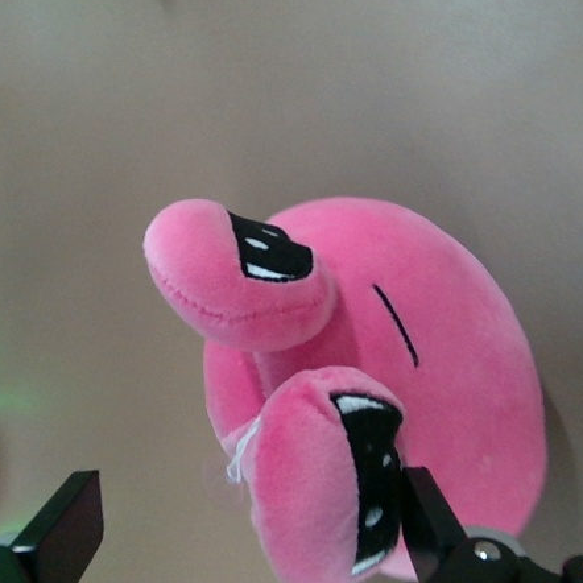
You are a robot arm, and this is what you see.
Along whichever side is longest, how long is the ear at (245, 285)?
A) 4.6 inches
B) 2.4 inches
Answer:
B
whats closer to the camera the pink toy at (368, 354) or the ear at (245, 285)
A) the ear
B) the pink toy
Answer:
A
